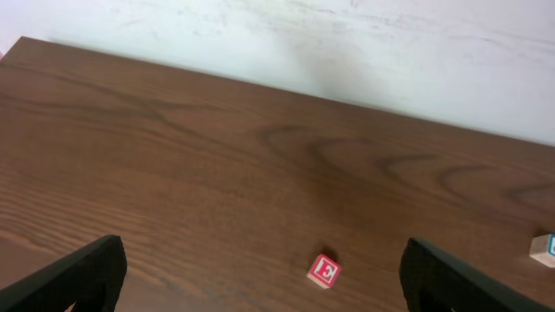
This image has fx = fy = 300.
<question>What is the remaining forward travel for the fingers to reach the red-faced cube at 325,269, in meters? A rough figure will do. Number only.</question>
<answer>0.20</answer>
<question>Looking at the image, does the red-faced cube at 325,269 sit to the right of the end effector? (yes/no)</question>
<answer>Yes.</answer>
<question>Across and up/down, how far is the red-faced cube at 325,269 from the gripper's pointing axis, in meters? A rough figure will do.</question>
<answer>right: 0.08 / down: 0.23</answer>
